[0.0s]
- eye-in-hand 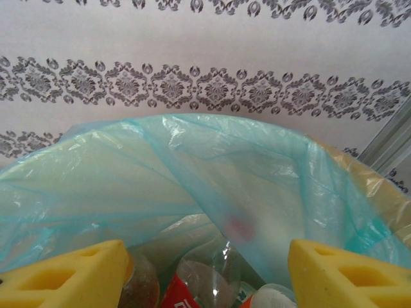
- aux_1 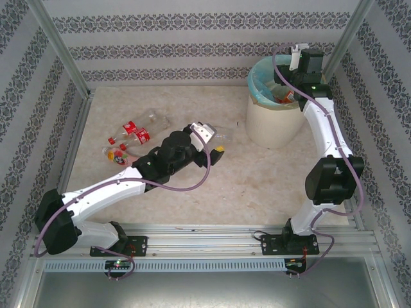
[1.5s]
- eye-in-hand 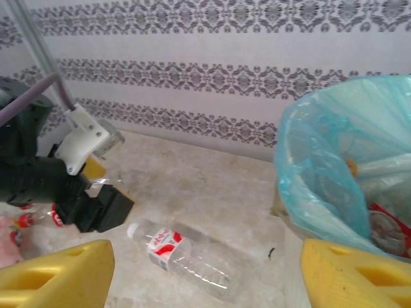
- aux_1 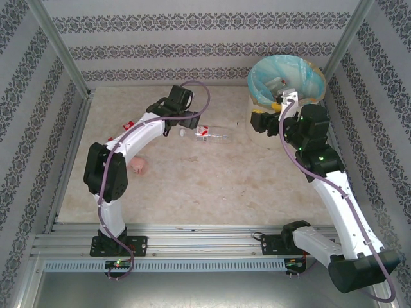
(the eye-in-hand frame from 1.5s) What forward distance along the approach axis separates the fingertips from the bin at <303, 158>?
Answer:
0.110 m
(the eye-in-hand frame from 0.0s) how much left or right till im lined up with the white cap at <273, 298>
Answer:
right by 0.055 m
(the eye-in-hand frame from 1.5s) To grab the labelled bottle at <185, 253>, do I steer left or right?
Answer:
left
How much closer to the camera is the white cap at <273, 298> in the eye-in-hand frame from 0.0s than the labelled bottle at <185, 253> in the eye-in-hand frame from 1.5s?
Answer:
0.216 m
